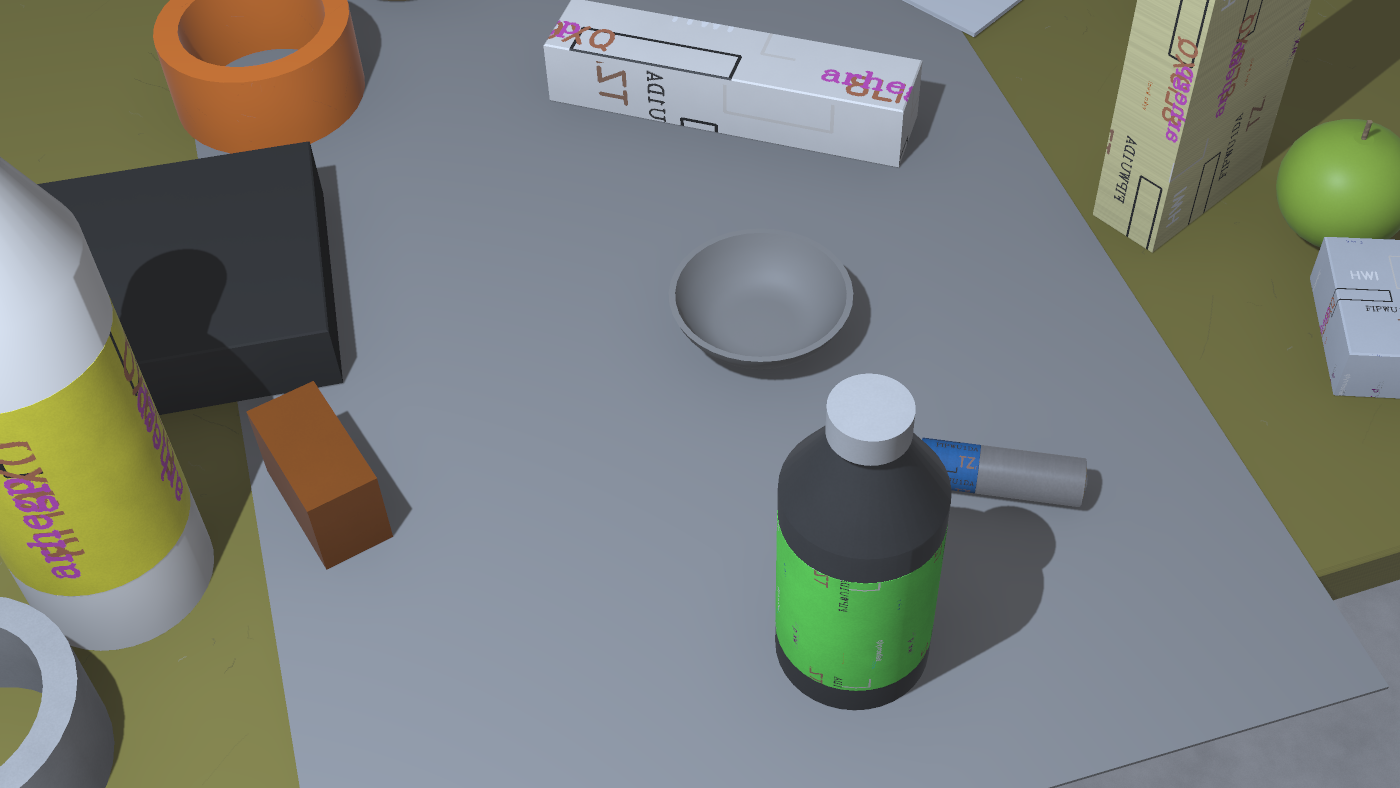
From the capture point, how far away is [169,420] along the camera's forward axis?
77.4 centimetres

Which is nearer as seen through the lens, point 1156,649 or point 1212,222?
point 1156,649

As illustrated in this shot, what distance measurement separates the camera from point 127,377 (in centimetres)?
62.1

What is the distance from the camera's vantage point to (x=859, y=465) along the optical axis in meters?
0.577

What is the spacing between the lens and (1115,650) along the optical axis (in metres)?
0.681

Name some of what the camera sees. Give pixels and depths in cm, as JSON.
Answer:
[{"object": "box", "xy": [734, 81], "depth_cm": 86.0}, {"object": "battery", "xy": [1013, 472], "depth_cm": 71.6}]

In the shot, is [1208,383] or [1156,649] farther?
[1208,383]

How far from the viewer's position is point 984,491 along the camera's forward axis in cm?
72.3

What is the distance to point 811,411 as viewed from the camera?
0.765m

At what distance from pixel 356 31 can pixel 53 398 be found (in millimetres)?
421

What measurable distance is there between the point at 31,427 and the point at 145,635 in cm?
13.6

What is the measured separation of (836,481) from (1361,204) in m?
0.347

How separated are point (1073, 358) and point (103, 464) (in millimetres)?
424

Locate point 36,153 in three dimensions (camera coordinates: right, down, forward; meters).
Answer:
(-0.350, -0.127, 0.895)

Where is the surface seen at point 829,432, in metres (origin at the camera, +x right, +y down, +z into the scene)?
(0.044, 0.013, 0.576)

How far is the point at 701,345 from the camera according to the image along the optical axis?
29.90 inches

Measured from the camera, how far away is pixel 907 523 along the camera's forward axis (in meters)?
0.587

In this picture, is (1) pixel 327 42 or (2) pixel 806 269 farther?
(1) pixel 327 42
